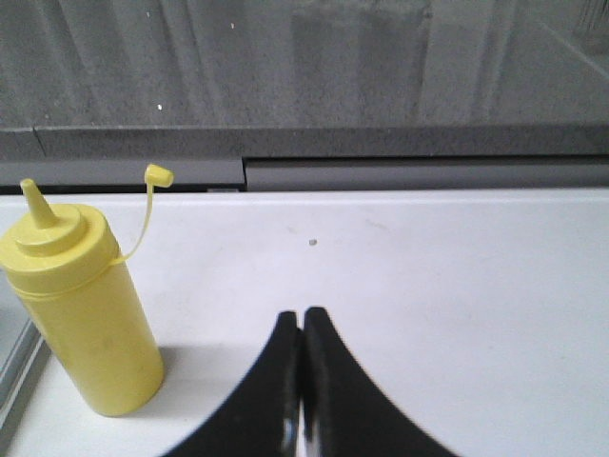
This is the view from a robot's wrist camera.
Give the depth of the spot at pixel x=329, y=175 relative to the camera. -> Relative to the camera, the spot at pixel x=329, y=175 sits at a depth of 57.0 cm.
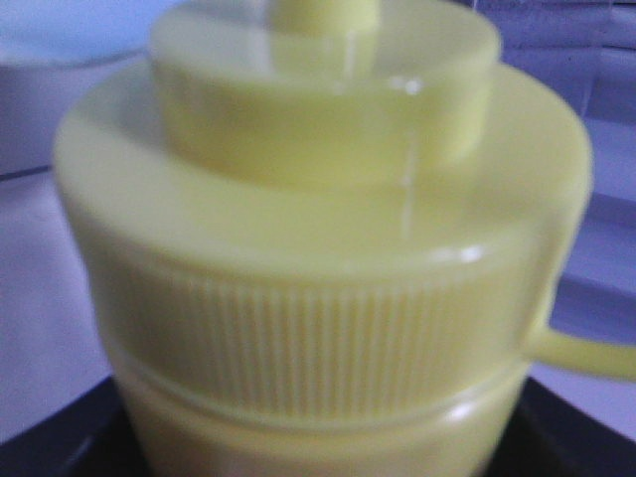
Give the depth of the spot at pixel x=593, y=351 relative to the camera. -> Relative to the camera, the spot at pixel x=593, y=351 sits at a depth of 11.2 cm.
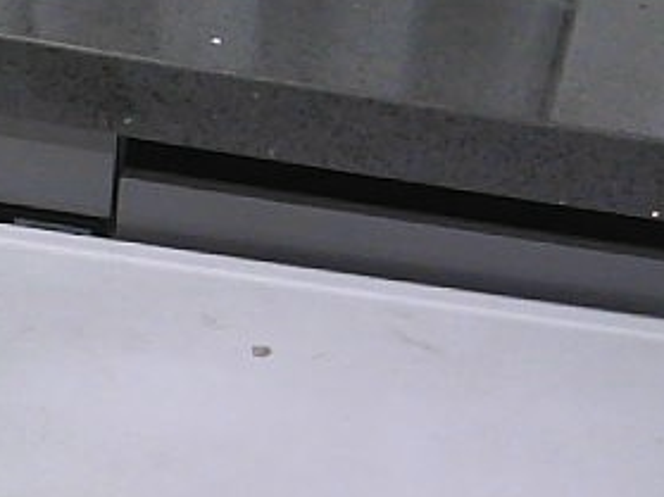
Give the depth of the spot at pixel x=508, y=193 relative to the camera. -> Relative to the camera, the spot at pixel x=508, y=193 sits at a depth of 56.5 cm.
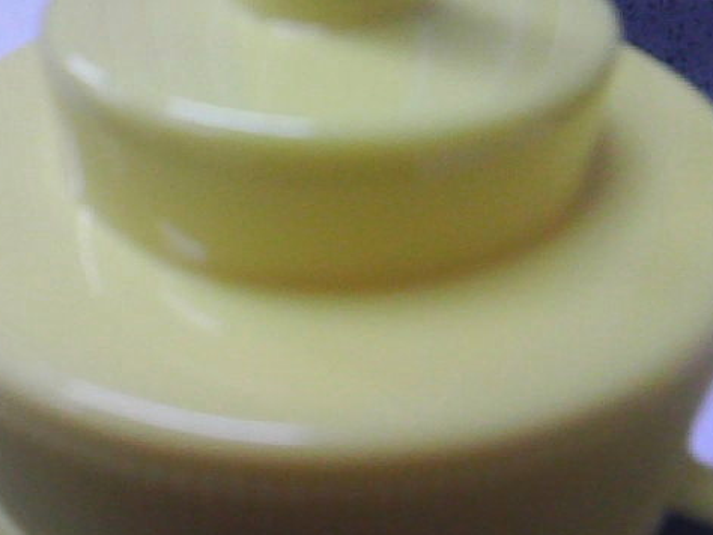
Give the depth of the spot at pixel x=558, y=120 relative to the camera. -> Relative to the camera, the spot at pixel x=558, y=120 sits at a depth of 7.3 cm.
